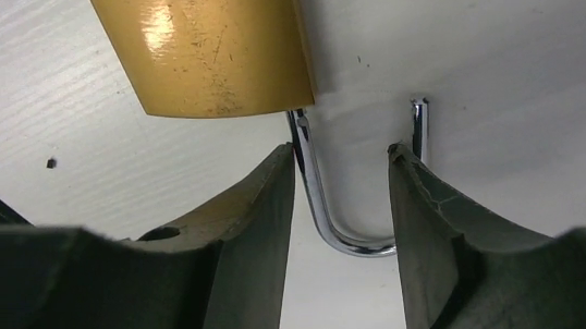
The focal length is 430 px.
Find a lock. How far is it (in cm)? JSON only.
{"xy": [210, 43], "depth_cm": 11.5}
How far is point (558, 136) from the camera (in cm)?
14.2
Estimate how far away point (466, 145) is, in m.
0.148
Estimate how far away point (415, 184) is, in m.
0.103
